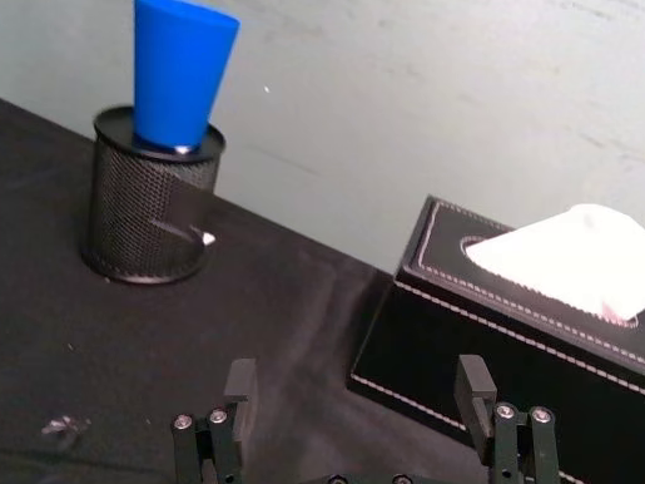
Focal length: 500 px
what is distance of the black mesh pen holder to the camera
About 0.306 m
